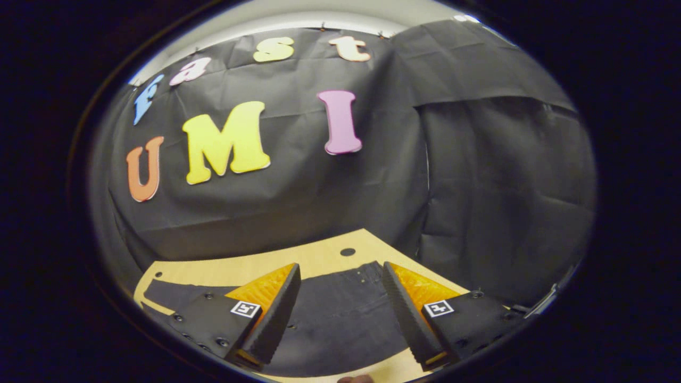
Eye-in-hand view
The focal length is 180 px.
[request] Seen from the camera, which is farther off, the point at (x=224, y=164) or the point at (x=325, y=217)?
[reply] The point at (x=325, y=217)
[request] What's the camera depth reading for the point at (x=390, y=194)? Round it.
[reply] 81 cm
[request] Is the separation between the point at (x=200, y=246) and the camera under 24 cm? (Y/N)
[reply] N
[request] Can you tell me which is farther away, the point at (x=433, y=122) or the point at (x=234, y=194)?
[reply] The point at (x=433, y=122)
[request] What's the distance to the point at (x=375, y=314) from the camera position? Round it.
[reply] 27 cm
